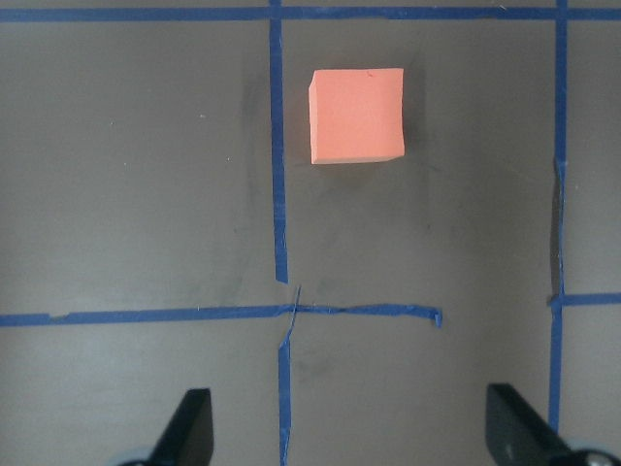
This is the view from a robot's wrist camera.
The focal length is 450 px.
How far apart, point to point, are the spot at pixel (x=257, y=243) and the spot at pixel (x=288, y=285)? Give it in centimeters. They're about 4.4 cm apart.
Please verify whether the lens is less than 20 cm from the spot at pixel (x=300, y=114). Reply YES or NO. NO.
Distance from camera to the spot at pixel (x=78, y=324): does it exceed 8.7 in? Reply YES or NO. YES.
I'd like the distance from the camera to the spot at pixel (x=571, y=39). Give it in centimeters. Roughly 37.1 cm.
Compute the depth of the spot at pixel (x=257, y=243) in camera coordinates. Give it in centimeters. About 37.2 cm from the camera.
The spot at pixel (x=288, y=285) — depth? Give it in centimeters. Somewhere near 37.7 cm.
